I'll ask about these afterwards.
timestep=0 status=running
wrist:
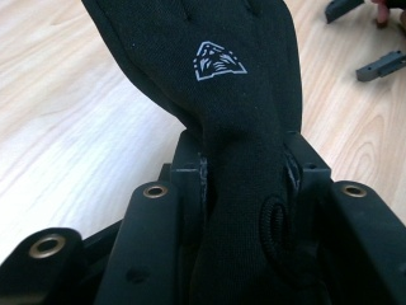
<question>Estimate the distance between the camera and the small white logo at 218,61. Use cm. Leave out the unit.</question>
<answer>9.4</answer>
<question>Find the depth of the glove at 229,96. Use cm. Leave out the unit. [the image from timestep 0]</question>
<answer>9.0</answer>
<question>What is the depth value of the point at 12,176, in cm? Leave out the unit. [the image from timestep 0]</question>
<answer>19.5</answer>
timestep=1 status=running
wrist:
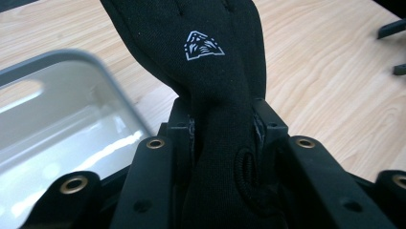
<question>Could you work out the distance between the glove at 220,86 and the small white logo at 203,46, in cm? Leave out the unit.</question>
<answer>2.2</answer>
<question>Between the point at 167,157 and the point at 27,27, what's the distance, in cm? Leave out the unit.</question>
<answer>35.8</answer>
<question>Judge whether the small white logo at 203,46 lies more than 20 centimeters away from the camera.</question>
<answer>Nope</answer>
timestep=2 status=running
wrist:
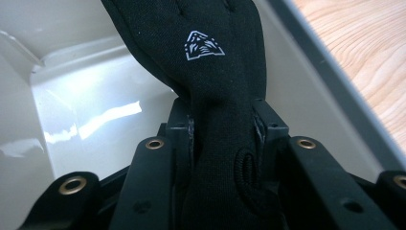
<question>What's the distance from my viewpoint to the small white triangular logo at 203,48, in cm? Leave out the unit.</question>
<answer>9.6</answer>
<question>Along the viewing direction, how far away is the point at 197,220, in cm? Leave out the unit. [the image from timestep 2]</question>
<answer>7.6</answer>
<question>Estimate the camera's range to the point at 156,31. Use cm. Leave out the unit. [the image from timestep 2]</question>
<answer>9.5</answer>
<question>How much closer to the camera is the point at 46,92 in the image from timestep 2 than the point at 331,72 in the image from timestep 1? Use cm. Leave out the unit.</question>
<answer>15.3</answer>
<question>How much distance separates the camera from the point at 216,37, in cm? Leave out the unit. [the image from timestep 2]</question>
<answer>9.9</answer>
